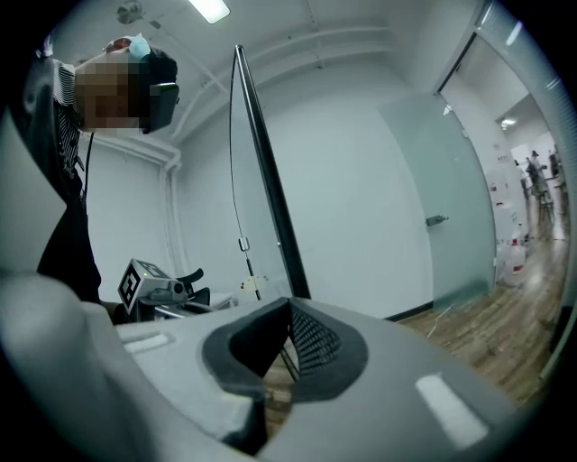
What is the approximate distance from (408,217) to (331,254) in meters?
0.915

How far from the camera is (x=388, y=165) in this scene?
1.179 metres

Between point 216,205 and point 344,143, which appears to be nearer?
point 344,143

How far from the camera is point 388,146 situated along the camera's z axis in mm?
1160

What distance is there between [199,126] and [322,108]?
2.033 meters

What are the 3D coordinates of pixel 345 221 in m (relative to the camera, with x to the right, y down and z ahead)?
(0.571, -0.083, 1.324)

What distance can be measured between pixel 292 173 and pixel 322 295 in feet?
4.564

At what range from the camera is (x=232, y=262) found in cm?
167.6

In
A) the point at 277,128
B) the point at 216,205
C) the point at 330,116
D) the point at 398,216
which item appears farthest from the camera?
the point at 216,205

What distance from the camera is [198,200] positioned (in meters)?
1.829

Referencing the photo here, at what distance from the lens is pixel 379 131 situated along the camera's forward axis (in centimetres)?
117.5

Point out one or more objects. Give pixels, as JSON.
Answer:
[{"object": "frosted glass door", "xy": [452, 198]}]

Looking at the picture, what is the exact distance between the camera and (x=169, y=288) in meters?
0.160

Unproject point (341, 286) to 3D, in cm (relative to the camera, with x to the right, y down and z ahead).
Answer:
(55.1, 60.6, 134.0)

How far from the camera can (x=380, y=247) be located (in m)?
1.232

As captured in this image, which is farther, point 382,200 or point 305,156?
point 305,156

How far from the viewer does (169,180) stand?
1.710 m

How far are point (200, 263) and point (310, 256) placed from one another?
165.2 cm
